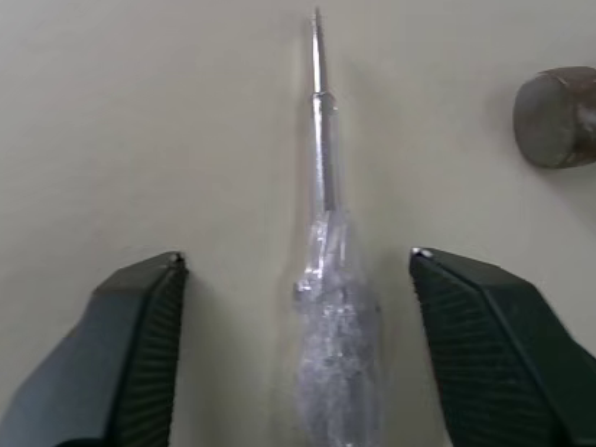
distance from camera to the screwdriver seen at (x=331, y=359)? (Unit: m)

About 0.097 meters

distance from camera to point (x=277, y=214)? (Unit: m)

About 0.107 meters

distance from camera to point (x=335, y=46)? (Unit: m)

About 0.125 meters

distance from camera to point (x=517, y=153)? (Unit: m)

About 0.122 meters

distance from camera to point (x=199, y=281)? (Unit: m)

About 0.100 meters

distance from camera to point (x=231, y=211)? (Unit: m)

About 0.106 meters

